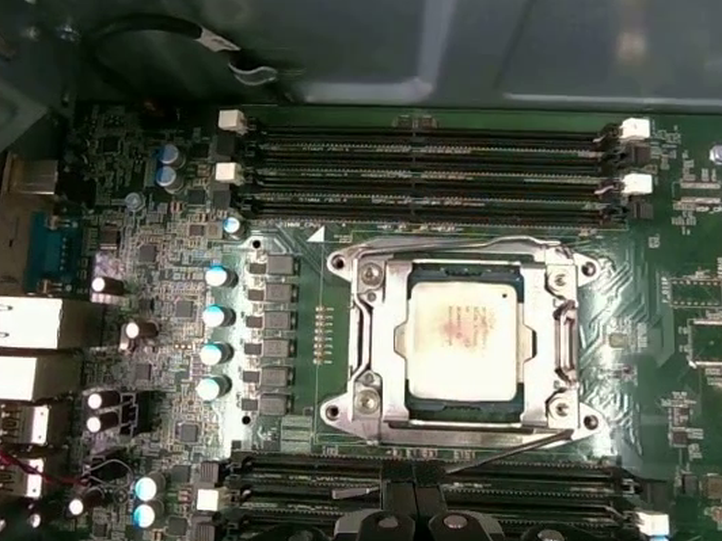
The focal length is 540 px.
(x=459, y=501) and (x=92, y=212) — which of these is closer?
(x=459, y=501)

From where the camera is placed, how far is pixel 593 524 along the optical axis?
18.7 cm

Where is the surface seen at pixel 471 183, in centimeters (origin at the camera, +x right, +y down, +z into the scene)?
(4.2, -3.3, 20.2)

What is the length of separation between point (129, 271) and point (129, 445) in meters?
0.07

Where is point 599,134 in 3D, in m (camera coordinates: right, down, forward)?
(0.091, -0.052, 0.200)

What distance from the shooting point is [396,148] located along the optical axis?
0.683ft

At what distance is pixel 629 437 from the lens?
19.3 centimetres

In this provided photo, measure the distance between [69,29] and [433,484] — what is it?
6.66 inches

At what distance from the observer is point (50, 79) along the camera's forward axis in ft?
0.55

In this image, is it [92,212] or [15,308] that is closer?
[15,308]

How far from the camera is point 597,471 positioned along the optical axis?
19.0 cm

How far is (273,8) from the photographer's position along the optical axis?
15.8cm

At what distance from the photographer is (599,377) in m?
0.20

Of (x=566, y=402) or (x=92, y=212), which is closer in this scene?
(x=566, y=402)

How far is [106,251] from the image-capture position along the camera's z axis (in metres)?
0.21

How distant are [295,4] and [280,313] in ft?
0.34

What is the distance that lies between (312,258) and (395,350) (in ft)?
0.15

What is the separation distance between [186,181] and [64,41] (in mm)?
63

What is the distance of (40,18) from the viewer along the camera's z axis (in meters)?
0.15

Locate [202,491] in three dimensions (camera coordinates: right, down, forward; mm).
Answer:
(-53, 74, 181)

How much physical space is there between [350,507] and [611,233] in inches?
5.49
